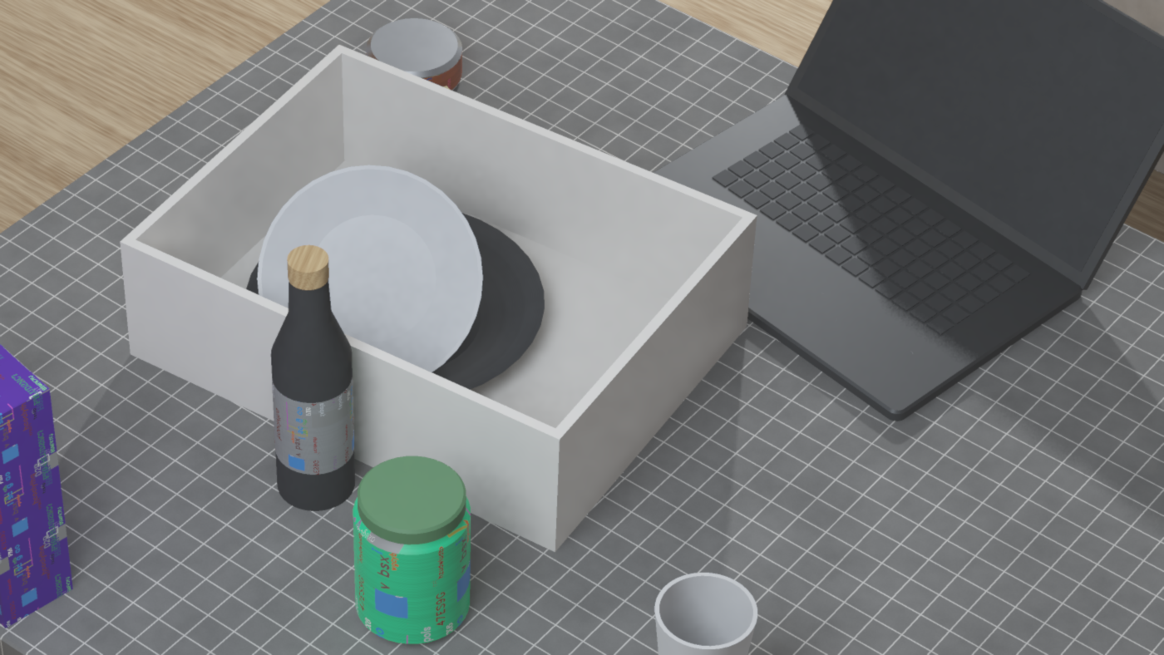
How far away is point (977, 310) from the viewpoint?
2553 mm

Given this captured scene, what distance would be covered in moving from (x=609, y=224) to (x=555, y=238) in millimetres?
64

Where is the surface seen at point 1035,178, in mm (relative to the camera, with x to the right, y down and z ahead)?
(380, -125, 2607)

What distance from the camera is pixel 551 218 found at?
2584 millimetres

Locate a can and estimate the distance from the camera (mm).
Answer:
[419, 50], 2747 mm

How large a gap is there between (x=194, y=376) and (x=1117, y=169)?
772 millimetres

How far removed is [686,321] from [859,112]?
1.251ft

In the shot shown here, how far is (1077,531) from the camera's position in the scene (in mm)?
2389

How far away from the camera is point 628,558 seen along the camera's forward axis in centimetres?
235.4

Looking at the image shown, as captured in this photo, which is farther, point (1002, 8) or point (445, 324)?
point (1002, 8)

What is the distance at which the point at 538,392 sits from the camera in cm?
247.8

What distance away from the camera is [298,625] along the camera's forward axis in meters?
2.293

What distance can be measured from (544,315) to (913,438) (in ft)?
1.051

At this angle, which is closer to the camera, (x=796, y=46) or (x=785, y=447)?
(x=785, y=447)

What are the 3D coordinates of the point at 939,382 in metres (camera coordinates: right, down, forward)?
(0.286, 0.044, 2.489)

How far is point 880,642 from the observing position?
2.299 metres

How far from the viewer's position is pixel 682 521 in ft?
7.820

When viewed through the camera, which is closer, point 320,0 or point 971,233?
point 971,233

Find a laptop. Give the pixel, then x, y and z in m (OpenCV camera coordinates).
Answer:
(938, 182), at (0.304, -0.124, 2.662)
